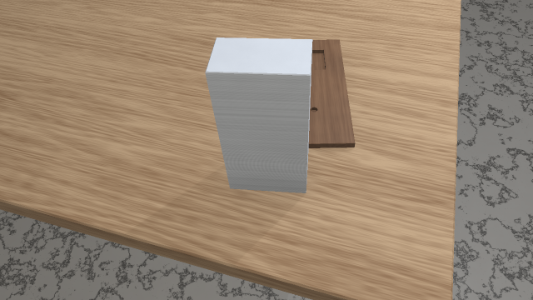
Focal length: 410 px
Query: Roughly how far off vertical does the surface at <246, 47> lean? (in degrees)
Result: About 90°.
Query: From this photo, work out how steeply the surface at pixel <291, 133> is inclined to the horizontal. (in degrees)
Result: About 90°.
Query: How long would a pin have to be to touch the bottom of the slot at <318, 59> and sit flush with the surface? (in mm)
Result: About 6 millimeters.
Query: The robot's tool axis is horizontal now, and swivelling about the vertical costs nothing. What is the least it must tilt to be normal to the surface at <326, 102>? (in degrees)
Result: About 90°.
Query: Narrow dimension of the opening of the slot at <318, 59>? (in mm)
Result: About 19 millimeters.
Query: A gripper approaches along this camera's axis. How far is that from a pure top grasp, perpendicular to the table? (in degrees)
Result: About 40°.
